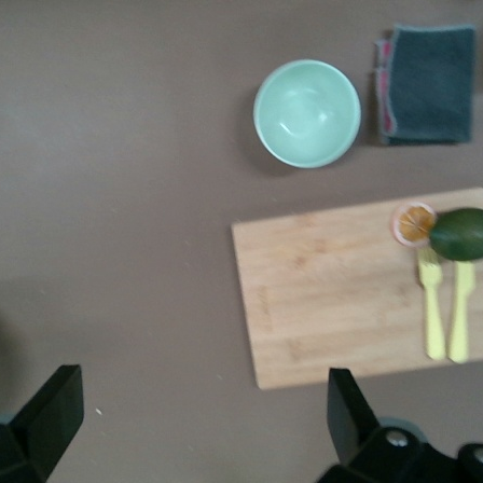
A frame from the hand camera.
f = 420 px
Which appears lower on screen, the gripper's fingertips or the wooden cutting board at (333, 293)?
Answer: The gripper's fingertips.
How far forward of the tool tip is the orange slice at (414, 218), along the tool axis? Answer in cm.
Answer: Approximately 37.3 centimeters.
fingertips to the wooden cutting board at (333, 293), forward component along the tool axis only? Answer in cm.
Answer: Approximately 38.8 centimeters.
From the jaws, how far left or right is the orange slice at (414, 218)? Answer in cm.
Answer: Right 24.2 centimeters.
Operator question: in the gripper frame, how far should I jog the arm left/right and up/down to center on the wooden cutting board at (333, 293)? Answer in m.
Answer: Right 0.144 meters / down 0.076 meters.
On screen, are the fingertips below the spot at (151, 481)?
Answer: No.
